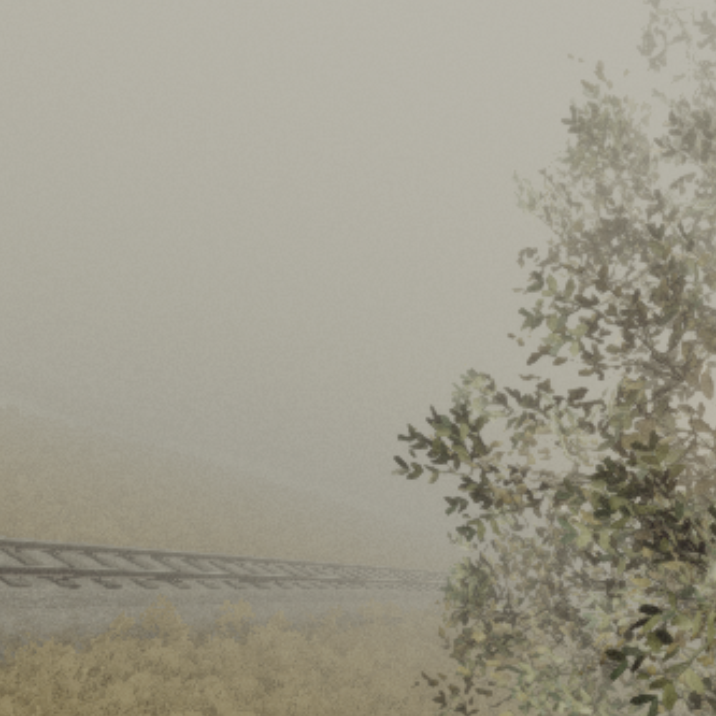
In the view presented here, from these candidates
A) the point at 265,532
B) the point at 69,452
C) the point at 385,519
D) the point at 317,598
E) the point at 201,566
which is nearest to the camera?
the point at 201,566

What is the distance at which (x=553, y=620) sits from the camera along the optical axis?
35.9 ft

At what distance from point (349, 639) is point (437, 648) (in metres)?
3.61

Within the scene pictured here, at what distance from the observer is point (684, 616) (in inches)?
213

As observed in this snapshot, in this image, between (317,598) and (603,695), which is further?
(317,598)

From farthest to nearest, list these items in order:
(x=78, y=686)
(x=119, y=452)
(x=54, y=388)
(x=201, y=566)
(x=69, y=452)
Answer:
(x=54, y=388)
(x=119, y=452)
(x=69, y=452)
(x=201, y=566)
(x=78, y=686)

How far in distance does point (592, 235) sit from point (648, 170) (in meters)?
1.61

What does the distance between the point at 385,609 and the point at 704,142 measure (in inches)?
779

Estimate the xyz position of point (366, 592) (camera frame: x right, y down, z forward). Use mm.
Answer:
(530, 8212, 24982)

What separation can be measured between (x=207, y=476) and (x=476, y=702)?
30.4 meters

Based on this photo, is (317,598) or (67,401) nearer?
(317,598)

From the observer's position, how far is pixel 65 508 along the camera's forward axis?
23.8 meters

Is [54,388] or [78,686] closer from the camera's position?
[78,686]

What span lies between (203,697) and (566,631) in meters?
6.31

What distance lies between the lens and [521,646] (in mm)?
10349

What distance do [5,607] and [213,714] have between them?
13.4 ft
